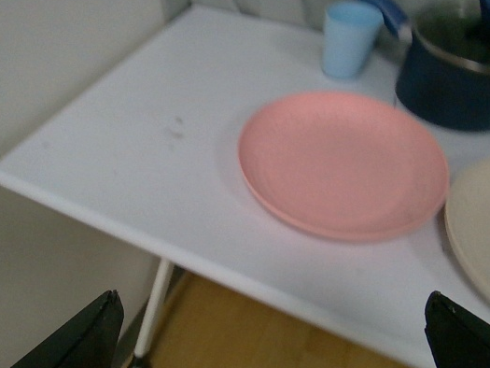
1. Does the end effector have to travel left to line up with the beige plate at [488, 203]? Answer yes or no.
No.
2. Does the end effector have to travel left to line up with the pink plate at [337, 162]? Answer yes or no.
No.
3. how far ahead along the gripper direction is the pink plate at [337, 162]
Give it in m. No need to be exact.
0.33
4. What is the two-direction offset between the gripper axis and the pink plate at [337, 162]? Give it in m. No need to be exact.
0.12 right, 0.10 down
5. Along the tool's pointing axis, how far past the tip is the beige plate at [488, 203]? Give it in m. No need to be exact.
0.27
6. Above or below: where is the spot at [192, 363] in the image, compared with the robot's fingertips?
Below.
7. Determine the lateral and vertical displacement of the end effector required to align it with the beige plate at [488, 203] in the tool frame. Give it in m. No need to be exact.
0.26 right, 0.11 down
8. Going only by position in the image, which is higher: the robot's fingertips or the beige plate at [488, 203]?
The beige plate at [488, 203].
